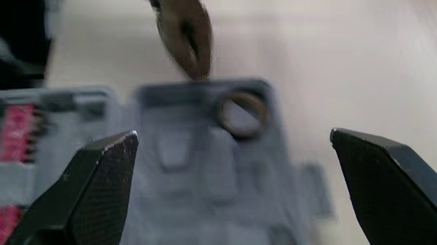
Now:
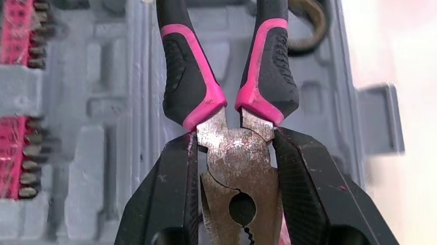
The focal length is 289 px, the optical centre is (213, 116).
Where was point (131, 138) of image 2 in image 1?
hidden
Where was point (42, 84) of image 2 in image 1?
[32, 176]
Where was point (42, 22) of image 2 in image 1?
[37, 124]
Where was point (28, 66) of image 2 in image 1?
[22, 161]
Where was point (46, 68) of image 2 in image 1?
[37, 162]
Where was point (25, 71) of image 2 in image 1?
[18, 165]
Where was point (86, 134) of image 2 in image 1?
hidden
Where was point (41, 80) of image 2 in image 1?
[32, 173]
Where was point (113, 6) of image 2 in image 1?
[96, 109]
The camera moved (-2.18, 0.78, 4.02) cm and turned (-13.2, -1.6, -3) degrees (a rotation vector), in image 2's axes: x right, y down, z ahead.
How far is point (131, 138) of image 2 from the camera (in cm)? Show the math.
Same point in image 1: hidden, so can't triangulate
Estimated depth: about 16.2 cm
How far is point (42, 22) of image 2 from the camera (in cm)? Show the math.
Same point in image 1: (37, 124)
Lens distortion: small
Without the rotation = (37, 124) rotated by (13.2, 1.6, 3) degrees = (45, 48)
Parallax in y = 48 - 22 = 26 px
Pixels from centre = 48 - 116 = -68 px
Depth = (focal length * move down - pixels from centre * move ahead) / parallax = (289 * 0.78 - (-68) * 4.02) / 26 = (225.42 - (-273.36)) / 26 = 498.78 / 26 = 19.2 cm
